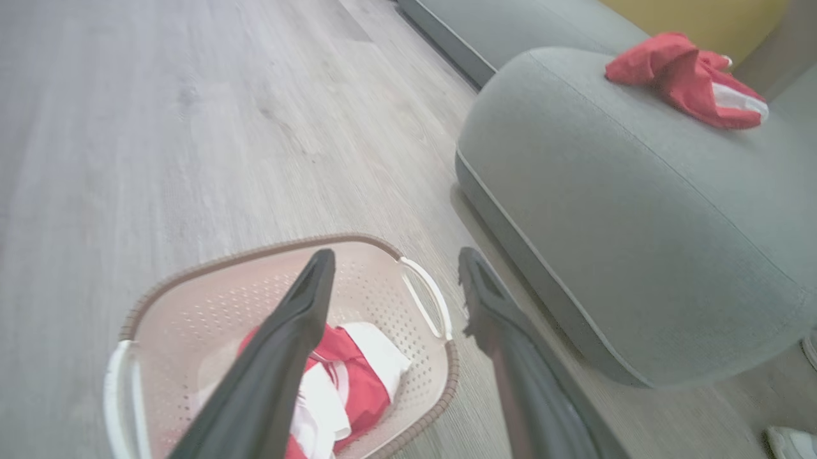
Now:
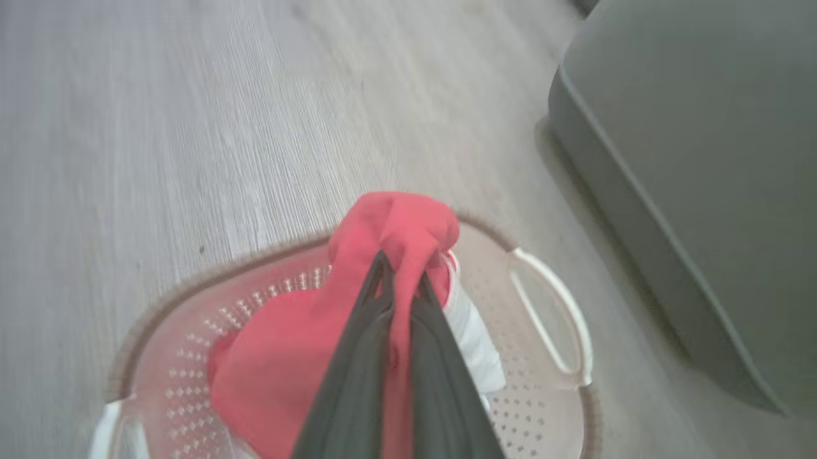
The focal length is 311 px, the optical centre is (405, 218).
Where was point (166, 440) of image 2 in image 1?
[153, 377]
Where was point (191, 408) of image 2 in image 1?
[169, 371]
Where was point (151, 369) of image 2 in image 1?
[150, 325]
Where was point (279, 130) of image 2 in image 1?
[247, 195]
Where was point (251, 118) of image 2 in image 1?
[225, 187]
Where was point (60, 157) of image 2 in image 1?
[73, 215]
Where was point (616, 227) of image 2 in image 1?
[502, 251]
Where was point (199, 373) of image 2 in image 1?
[177, 345]
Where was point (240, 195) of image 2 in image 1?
[213, 241]
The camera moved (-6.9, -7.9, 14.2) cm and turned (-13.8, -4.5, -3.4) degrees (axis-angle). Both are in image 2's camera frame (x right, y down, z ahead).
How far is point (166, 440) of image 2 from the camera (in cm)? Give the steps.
Same point in image 1: (153, 377)
Lens distortion: too large to triangulate
Depth ≈ 20.0 cm
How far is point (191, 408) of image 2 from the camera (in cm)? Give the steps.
Same point in image 1: (169, 371)
Lens distortion: small
Without the rotation = (169, 371) rotated by (13.8, 4.5, 3.4) degrees = (215, 270)
Shift in y = 270 − 408 = -138 px
Pixels from centre = 270 − 218 = 52 px
Depth = (focal length × move down − pixels from centre × move ahead) ÷ shift = (311 × (-7.9) − 52 × 14.2) ÷ (-138) = (-2456.9 − 738.4) ÷ (-138) = -3195.3 ÷ (-138) = 23.2 cm
